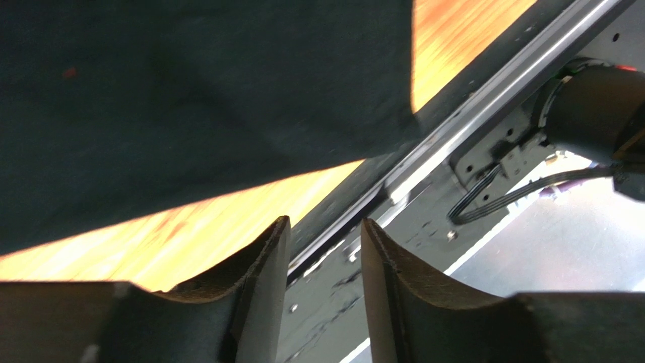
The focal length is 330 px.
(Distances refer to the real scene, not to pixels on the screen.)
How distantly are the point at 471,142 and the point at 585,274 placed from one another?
1.085 ft

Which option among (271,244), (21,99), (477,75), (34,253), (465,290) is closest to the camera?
(465,290)

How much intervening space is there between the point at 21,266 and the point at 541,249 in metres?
0.44

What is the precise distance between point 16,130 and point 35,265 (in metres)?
0.08

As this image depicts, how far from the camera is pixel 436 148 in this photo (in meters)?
0.25

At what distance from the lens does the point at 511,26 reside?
9.08 inches

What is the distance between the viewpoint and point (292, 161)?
0.20 metres

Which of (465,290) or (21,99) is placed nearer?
(465,290)

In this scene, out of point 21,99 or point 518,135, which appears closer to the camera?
point 21,99

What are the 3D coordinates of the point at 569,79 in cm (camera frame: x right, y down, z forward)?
(17.1, -7.5, 22.9)

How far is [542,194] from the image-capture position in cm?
31.1

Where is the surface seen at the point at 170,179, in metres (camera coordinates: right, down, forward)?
(-0.088, -0.003, 0.183)

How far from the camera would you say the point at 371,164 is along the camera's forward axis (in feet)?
0.76

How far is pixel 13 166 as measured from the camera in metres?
0.15

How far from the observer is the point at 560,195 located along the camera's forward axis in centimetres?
32.2

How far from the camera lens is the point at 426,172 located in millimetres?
248

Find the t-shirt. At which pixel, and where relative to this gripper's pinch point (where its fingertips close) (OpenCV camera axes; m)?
(189, 98), offset (-0.069, -0.063, 0.017)

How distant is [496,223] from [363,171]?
0.16 m
